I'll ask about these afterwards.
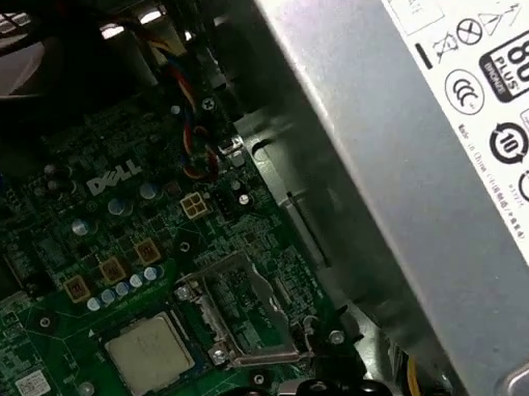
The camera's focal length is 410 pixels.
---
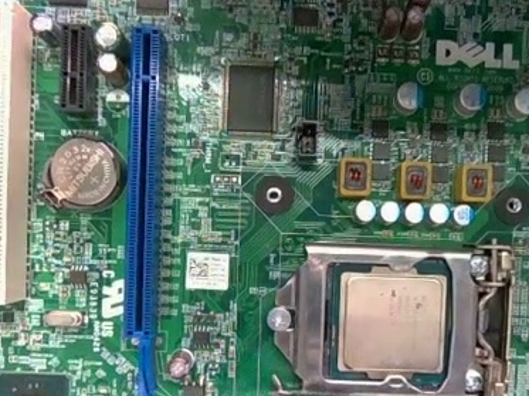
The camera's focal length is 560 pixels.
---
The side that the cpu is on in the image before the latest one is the left.
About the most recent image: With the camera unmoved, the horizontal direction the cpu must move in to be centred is left.
